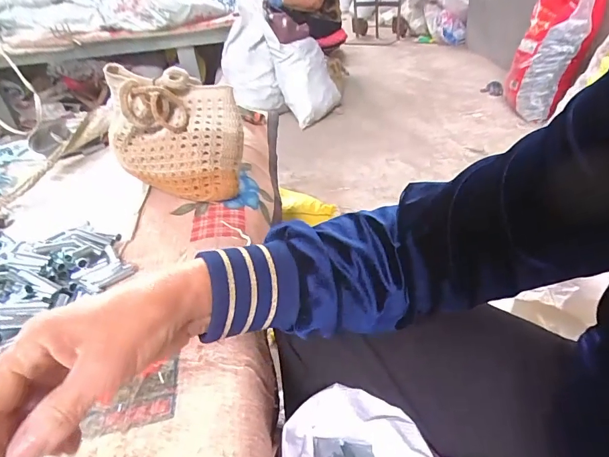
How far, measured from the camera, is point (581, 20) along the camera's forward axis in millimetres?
1815

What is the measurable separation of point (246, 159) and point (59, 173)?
13.26 inches

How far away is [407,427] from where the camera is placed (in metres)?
0.366

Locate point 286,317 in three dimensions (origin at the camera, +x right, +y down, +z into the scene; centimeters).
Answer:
(-1.4, 6.7, 30.1)

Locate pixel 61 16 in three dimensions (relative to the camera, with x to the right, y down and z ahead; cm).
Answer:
(-140.4, -122.5, 230.3)

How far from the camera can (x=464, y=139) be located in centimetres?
185.1

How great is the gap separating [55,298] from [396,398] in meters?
0.371

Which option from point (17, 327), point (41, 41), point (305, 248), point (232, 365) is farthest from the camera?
point (41, 41)

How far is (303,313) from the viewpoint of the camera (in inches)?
11.29

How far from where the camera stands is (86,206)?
61.6 cm

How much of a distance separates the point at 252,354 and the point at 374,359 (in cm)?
11.7

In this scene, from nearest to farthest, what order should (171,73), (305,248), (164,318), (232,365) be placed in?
(164,318) → (305,248) → (232,365) → (171,73)

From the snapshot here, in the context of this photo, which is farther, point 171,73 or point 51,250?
point 171,73

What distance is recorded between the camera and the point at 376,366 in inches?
15.12

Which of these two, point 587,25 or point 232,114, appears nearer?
point 232,114

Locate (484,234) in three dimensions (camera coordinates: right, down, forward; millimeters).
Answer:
(120, 4, 265)

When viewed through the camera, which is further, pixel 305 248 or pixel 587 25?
pixel 587 25

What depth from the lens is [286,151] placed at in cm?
182.5

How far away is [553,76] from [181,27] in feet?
6.217

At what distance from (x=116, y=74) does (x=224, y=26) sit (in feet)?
6.340

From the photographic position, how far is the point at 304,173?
5.969 feet

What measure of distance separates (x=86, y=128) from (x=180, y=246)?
1.340 ft

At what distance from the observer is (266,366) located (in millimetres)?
401
